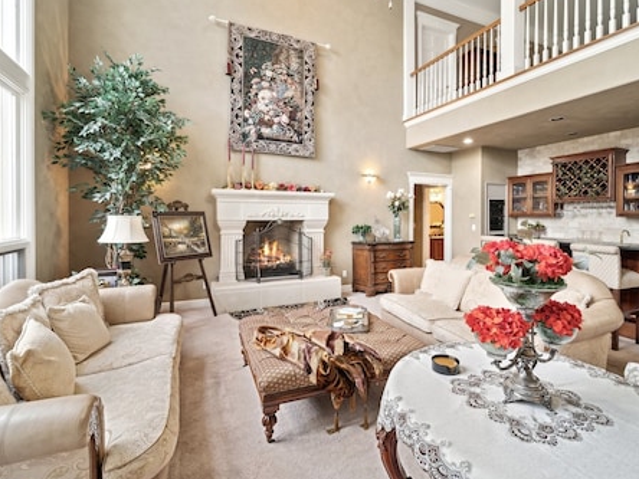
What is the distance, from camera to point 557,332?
1038 mm

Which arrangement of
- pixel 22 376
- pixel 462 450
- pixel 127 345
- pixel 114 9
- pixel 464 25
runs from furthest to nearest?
pixel 464 25 → pixel 114 9 → pixel 127 345 → pixel 22 376 → pixel 462 450

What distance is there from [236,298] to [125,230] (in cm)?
181

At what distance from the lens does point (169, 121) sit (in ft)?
11.5

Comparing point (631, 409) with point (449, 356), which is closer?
point (631, 409)

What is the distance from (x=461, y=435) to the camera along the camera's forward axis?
39.4 inches

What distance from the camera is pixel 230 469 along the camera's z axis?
1.80 metres

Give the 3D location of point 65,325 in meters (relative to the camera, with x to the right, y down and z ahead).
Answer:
(-1.50, 0.50, 2.13)

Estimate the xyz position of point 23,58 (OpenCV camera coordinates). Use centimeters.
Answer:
(-260, -163, 303)

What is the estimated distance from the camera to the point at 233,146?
4.77m

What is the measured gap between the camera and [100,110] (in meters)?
3.29

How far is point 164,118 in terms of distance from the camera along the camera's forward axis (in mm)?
3511

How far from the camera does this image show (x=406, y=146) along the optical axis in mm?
5879

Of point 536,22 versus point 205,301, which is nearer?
point 536,22

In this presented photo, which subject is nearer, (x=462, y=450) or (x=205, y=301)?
(x=462, y=450)

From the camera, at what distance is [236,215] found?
15.5ft

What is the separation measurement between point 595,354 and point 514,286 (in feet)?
6.11

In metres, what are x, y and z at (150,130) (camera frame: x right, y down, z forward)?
(-1.69, -1.13, 3.42)

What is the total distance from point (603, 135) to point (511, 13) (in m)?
2.50

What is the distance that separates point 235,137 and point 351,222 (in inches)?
90.8

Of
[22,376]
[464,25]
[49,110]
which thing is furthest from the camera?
[464,25]

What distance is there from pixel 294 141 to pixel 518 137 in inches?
138

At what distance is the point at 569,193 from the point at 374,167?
3.12 m
